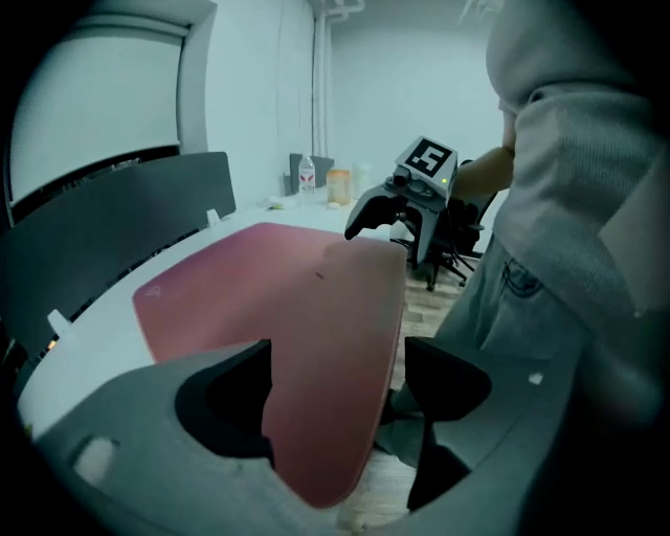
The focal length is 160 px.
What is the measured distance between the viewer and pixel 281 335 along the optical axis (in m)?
0.15

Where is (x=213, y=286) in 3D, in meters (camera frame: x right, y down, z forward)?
(-0.192, 0.032, 0.212)

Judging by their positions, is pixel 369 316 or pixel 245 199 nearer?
pixel 369 316

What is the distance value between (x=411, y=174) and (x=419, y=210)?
5.7 centimetres

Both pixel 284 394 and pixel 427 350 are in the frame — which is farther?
pixel 284 394

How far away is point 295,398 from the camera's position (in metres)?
0.10

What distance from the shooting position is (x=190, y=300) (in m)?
0.18

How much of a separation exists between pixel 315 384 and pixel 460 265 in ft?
7.10

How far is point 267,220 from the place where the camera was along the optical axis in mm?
494

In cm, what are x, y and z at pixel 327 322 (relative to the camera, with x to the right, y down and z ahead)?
(-0.9, 6.3, 16.9)

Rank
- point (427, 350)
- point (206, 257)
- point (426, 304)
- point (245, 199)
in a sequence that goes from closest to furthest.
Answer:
point (427, 350), point (206, 257), point (245, 199), point (426, 304)

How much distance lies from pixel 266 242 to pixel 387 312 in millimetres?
296

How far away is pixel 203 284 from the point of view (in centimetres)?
21.4

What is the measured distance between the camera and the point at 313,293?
0.21 metres

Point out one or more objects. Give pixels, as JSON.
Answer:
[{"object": "dark partition", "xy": [115, 220]}]

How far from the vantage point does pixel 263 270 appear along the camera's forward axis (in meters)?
0.25

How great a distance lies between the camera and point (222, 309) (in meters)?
0.18

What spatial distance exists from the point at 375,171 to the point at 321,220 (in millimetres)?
1360
